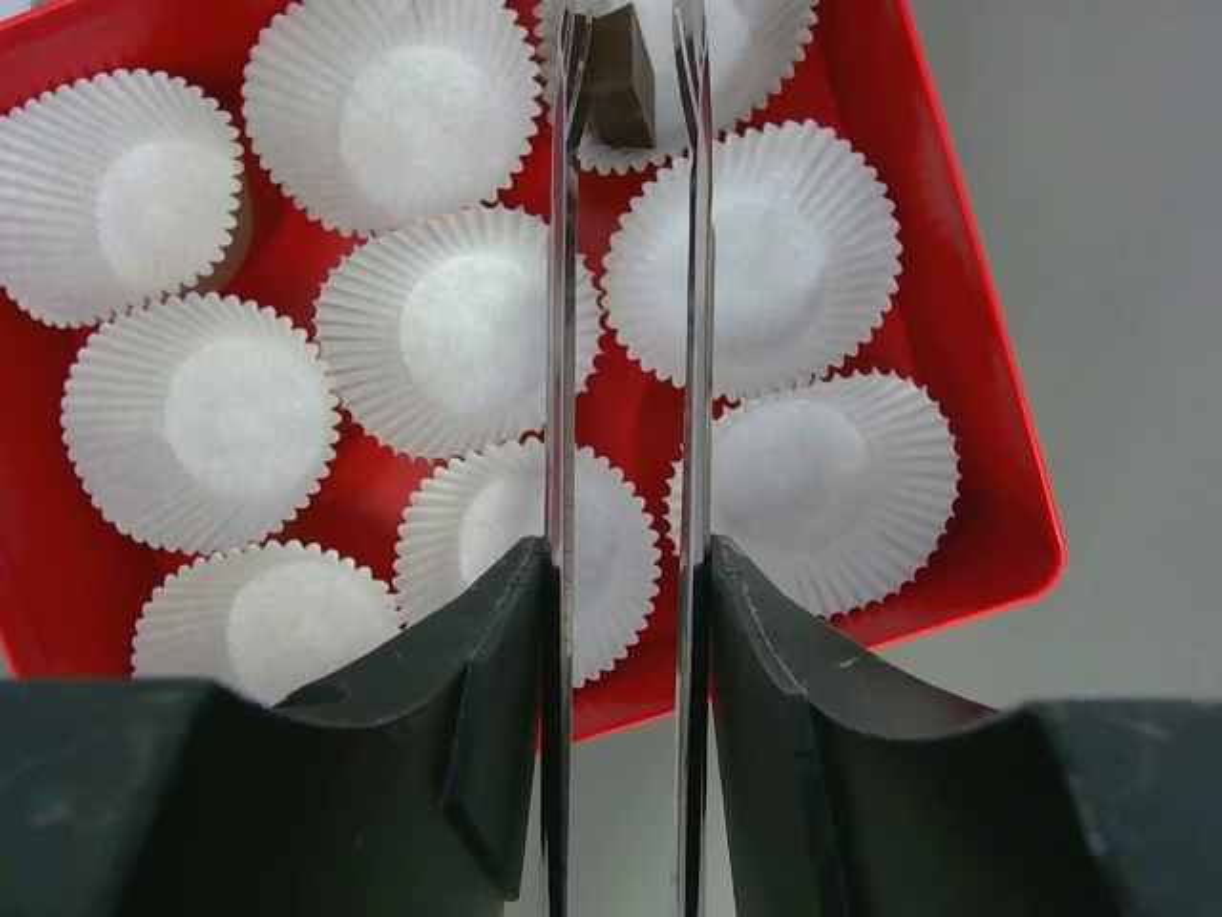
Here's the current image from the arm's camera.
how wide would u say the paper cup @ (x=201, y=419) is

Something like 0.076 metres.

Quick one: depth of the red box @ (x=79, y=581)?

Depth: 0.204 metres.

